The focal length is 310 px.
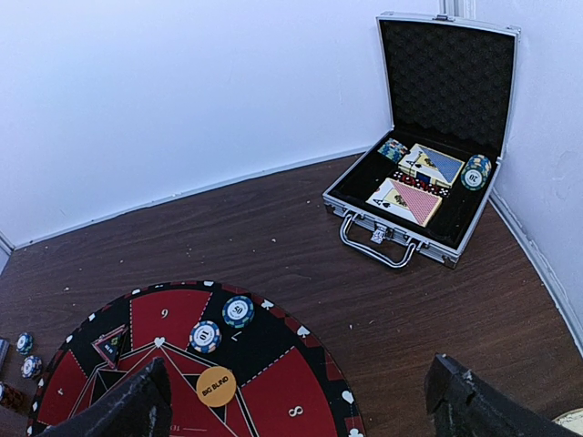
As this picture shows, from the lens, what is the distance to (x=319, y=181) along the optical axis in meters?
0.517

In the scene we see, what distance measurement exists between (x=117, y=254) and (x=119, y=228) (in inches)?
2.88

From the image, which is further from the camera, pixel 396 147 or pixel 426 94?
pixel 396 147

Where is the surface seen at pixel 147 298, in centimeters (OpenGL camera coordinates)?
(-21.9, -12.1, -40.9)

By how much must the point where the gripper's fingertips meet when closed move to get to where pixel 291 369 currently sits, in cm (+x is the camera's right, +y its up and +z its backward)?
(-0.7, -10.9, -21.0)

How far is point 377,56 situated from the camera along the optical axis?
45.1cm

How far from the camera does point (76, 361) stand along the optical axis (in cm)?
34.4

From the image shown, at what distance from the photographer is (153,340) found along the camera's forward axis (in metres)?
0.356

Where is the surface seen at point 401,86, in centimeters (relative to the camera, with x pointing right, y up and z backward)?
(17.2, 21.1, -45.6)

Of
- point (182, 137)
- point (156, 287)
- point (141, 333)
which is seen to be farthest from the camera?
point (182, 137)

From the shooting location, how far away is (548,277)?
335 mm

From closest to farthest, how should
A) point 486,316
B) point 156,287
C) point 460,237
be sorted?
point 486,316 → point 460,237 → point 156,287

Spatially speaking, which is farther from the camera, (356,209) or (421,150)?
(421,150)

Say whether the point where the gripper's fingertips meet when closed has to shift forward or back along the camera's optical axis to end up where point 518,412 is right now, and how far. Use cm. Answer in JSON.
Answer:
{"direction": "back", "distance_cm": 4.2}

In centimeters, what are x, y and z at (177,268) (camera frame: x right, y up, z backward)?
(-18.0, -7.9, -44.2)

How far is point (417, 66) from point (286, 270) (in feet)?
1.171

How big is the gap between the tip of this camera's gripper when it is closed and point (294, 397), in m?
0.227

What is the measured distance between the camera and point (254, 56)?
439mm

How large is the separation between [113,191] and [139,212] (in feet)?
0.275

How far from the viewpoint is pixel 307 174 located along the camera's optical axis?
537mm

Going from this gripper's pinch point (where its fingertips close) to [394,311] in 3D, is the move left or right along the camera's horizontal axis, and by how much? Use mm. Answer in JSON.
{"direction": "right", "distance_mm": 109}

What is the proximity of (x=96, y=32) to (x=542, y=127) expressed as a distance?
0.679 meters

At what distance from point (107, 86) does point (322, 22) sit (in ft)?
1.222

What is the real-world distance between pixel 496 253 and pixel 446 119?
0.228 m

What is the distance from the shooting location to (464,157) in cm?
43.3

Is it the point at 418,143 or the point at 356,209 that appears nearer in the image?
the point at 356,209

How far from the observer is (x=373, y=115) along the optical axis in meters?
0.523
